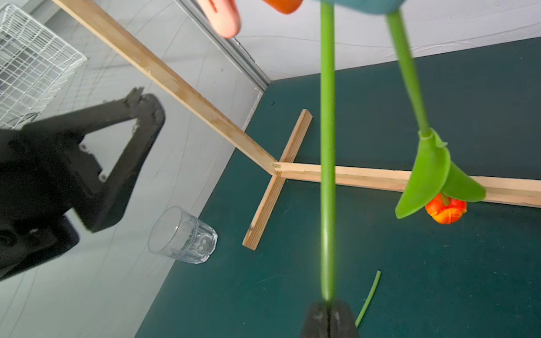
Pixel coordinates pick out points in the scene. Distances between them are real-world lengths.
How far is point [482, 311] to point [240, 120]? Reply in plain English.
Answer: A straight line from point [482, 311] to point [240, 120] would be 64.5 cm long.
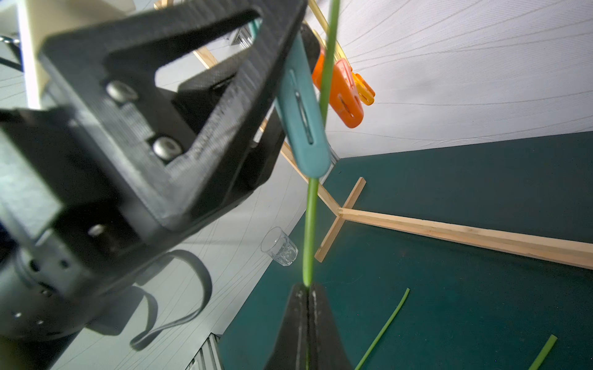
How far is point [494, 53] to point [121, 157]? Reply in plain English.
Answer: A straight line from point [494, 53] to point [121, 157] would be 57.3 cm long.
